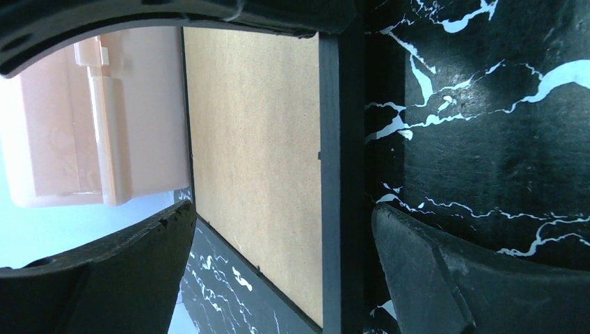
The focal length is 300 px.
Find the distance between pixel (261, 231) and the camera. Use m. About 0.261 m
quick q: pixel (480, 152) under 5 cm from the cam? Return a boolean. False
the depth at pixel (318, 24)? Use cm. About 11.7 cm
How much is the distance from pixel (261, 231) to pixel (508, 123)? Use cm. About 20.1 cm
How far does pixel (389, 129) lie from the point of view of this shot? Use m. About 0.139 m
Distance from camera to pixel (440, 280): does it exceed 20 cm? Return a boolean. False
